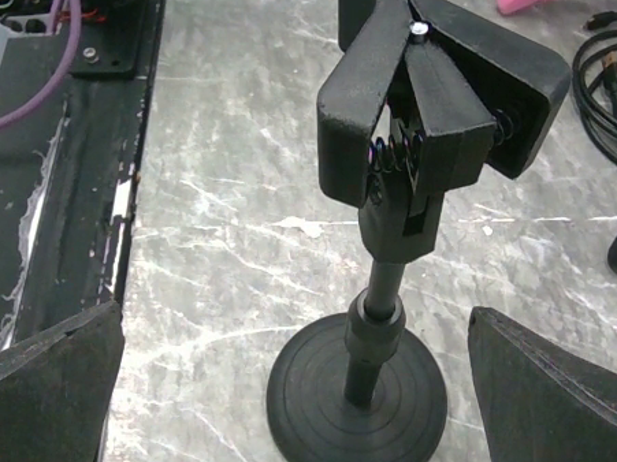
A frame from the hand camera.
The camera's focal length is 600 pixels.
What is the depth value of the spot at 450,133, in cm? The depth is 11.2cm.
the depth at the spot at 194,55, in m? 0.514m, roughly.
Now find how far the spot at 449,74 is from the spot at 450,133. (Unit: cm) The distance is about 1.5cm.
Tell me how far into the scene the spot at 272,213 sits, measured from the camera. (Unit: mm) Around 433mm.
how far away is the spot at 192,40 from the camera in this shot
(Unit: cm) That's 52.3cm.
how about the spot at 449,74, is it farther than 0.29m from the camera no
